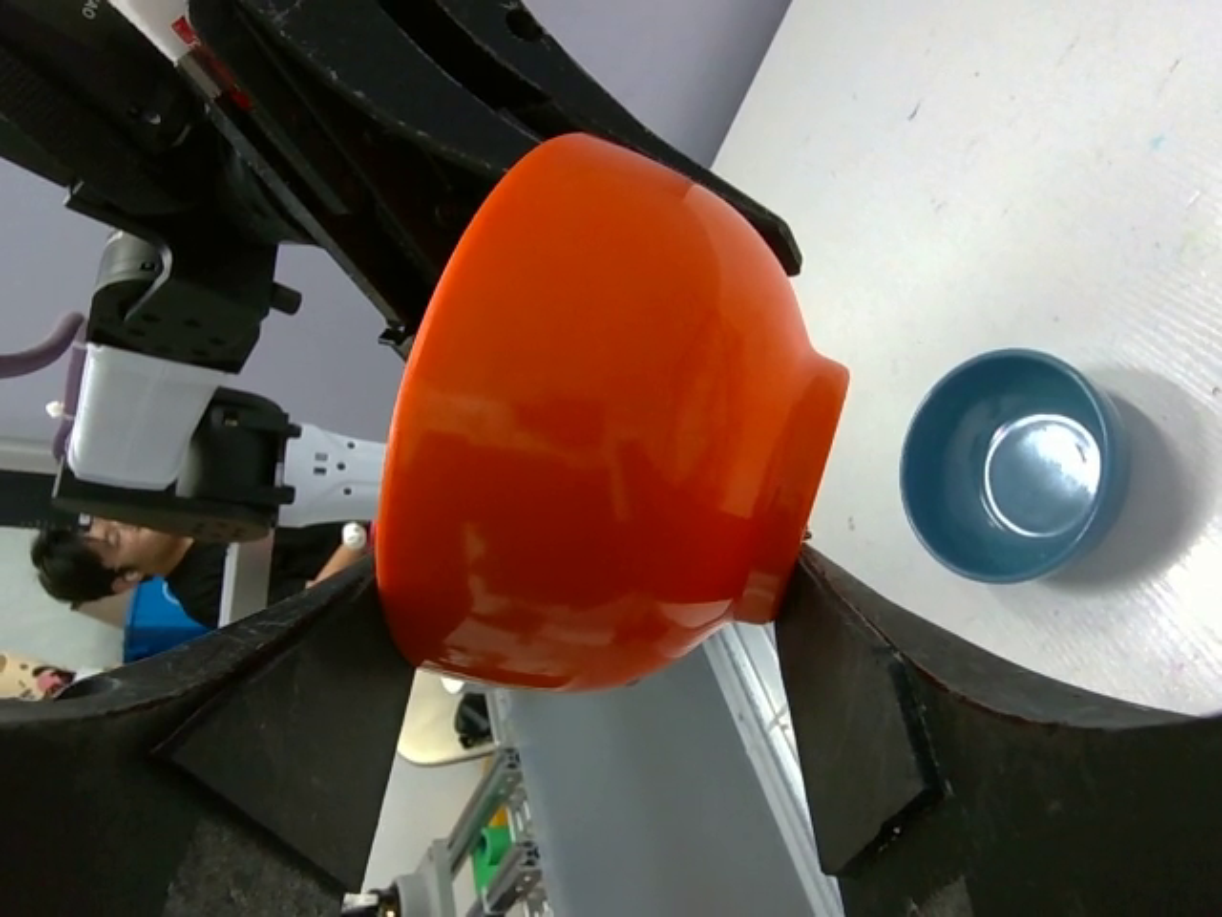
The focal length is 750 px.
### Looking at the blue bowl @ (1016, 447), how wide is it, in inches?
4.4 inches

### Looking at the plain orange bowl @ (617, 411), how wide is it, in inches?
2.7 inches

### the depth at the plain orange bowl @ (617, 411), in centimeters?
10.6 centimeters

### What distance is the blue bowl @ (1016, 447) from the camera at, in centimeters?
40.3 centimeters

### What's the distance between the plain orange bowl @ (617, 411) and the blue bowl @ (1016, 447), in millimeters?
365 millimeters

